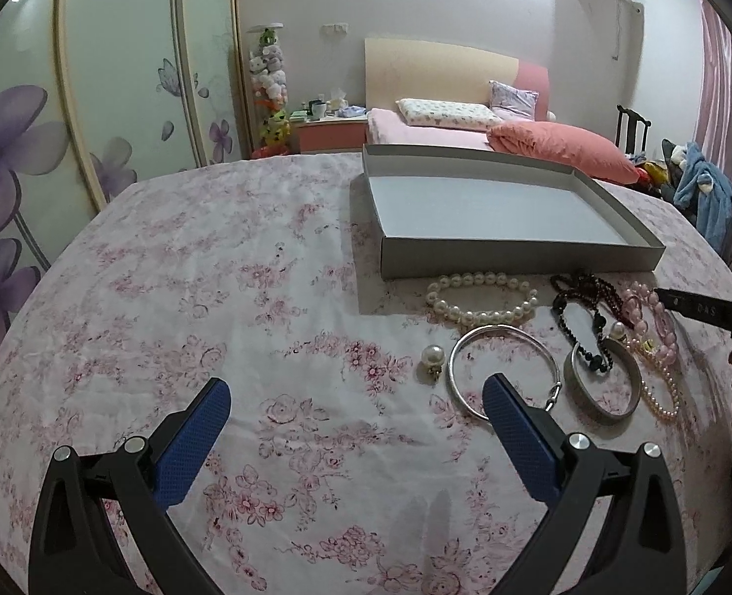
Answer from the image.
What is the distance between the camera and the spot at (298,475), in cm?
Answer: It's about 12.1 cm away.
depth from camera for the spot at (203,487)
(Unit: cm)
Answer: Roughly 11.0 cm from the viewpoint.
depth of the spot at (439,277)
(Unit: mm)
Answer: The camera is 209 mm from the spot at (439,277).
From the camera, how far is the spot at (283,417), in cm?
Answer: That's 14.2 cm.
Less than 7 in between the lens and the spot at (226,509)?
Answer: Yes
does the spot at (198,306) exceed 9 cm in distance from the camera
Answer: Yes
